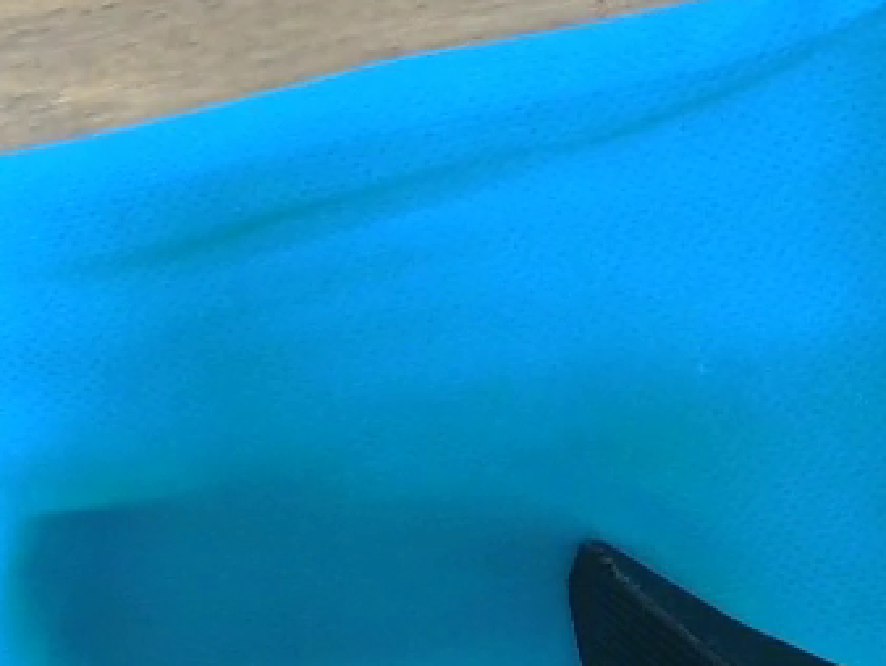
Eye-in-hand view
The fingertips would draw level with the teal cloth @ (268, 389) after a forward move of 24 mm.
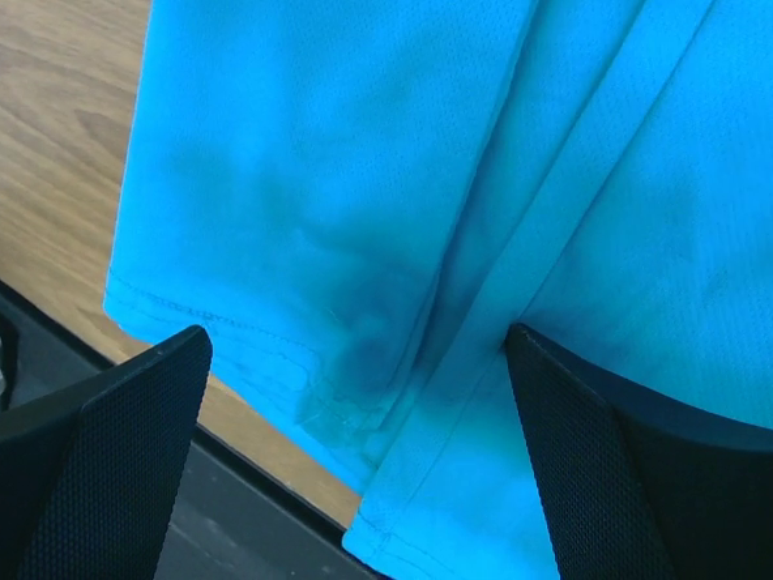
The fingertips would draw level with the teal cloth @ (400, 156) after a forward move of 34 mm.
